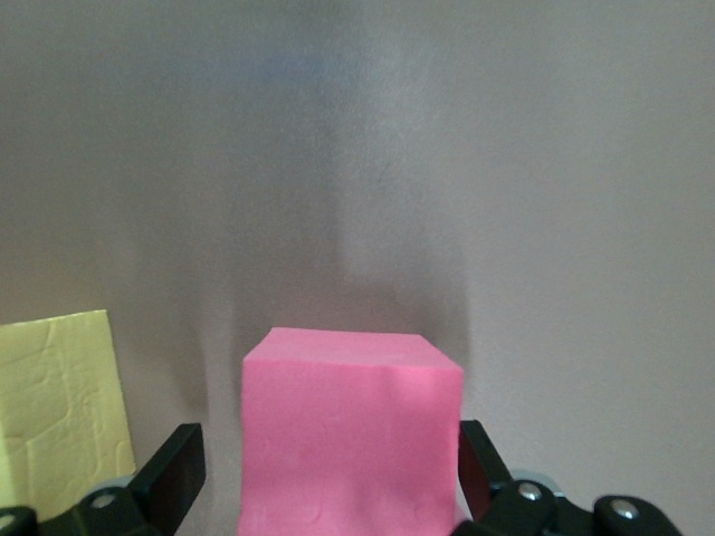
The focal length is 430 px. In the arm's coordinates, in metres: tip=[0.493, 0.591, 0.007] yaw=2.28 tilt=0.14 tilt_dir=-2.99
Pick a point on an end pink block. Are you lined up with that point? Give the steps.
End pink block: pixel (350, 442)
Where the gripper would land: (331, 427)
Gap right in the image ≈ 0.005 m
Gap up in the image ≈ 0.013 m, ignoring height (the point only appears below the landing spot because of the viewpoint)
Image right, in the arm's axes = (cos(yaw), sin(yaw)) = (cos(2.28), sin(2.28)) = (-0.651, 0.759)
Image up, in the arm's axes = (-sin(yaw), cos(yaw)) = (-0.759, -0.651)
Move = gap right * image right + gap up * image up = 0.005 * (-0.651, 0.759) + 0.013 * (-0.759, -0.651) = (-0.013, -0.005) m
Target = tip + move = (0.493, 0.591) + (-0.013, -0.005) = (0.480, 0.586) m
Length of the move = sqrt((-0.013)^2 + (-0.005)^2) = 0.014 m
Lined up (within 0.02 m)? 0.014 < 0.02, so yes
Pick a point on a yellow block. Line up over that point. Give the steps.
Yellow block: pixel (62, 390)
Where the gripper would land: (331, 427)
Gap right in the image ≈ -0.085 m
Gap up in the image ≈ 0.023 m
Image right, in the arm's axes = (cos(yaw), sin(yaw)) = (cos(2.28), sin(2.28)) = (-0.651, 0.759)
Image up, in the arm's axes = (-sin(yaw), cos(yaw)) = (-0.759, -0.651)
Move = gap right * image right + gap up * image up = -0.085 * (-0.651, 0.759) + 0.023 * (-0.759, -0.651) = (0.038, -0.079) m
Target = tip + move = (0.493, 0.591) + (0.038, -0.079) = (0.531, 0.512) m
Length of the move = sqrt(0.038^2 + (-0.079)^2) = 0.088 m
Lined up before the move (within 0.02 m)? 0.088 >= 0.02, so no
